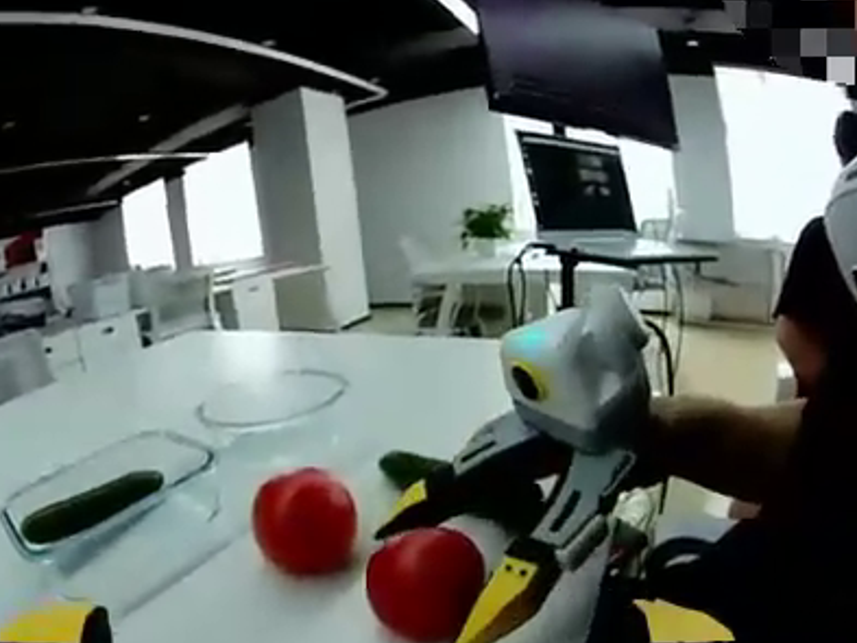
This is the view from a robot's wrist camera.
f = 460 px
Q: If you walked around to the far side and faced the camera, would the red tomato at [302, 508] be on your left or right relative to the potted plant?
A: right
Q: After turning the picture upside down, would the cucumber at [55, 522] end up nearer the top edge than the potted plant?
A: yes
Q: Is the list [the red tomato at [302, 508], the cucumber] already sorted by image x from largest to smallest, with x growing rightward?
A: yes
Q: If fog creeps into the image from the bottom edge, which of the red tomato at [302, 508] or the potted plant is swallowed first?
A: the red tomato
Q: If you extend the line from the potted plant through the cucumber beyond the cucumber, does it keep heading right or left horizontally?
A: left
